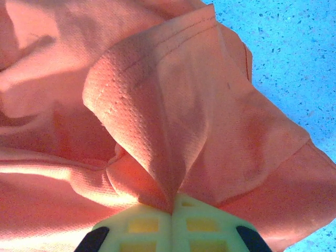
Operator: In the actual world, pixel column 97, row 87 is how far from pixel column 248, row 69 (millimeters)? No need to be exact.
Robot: 163
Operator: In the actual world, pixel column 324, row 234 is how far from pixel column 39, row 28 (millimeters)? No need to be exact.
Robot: 332
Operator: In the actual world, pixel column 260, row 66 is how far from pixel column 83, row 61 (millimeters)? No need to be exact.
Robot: 171
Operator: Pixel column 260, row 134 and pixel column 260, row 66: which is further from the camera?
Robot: pixel column 260, row 66
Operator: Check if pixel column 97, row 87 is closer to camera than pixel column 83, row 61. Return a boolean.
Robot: true
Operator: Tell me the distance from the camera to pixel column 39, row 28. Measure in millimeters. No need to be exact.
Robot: 178
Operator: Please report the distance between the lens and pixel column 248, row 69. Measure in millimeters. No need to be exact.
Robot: 201
